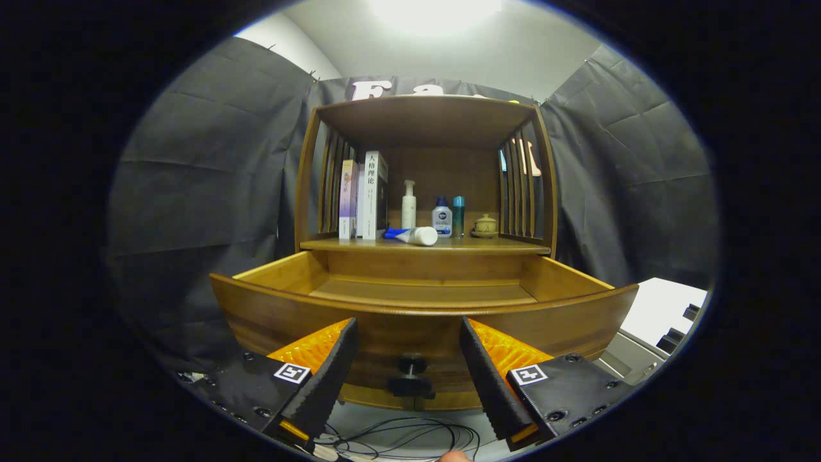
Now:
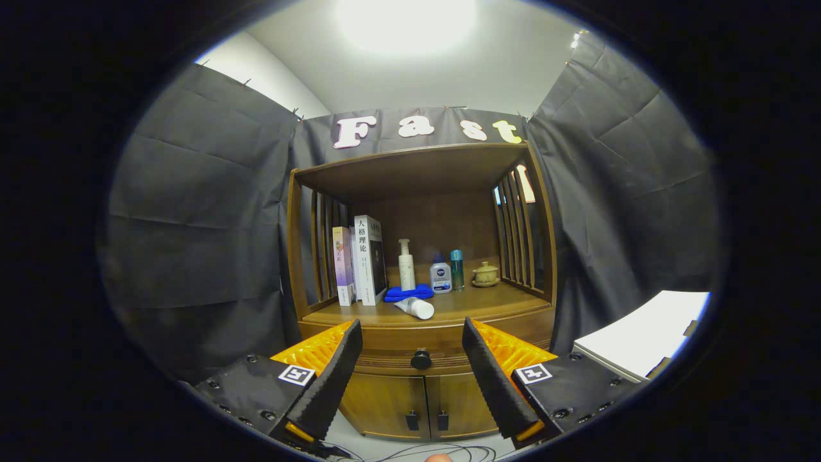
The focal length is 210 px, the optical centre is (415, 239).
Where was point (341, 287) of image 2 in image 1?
[343, 219]
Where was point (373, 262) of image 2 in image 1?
[378, 197]
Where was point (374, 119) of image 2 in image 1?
[390, 84]
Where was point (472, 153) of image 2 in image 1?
[483, 107]
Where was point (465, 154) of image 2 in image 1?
[477, 107]
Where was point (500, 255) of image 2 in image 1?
[500, 211]
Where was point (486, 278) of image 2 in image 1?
[486, 228]
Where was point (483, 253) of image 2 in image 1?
[484, 208]
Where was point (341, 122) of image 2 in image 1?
[357, 84]
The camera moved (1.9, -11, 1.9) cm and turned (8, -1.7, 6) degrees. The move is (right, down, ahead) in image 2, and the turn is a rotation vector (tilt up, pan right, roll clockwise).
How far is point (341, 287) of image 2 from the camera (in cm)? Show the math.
Match in image 1: (343, 219)
Lens distortion: too large to triangulate
Estimated depth ≈ 51.5 cm
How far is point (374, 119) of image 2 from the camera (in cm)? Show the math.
Match in image 1: (390, 84)
Lens distortion: too large to triangulate
Estimated depth ≈ 128.4 cm
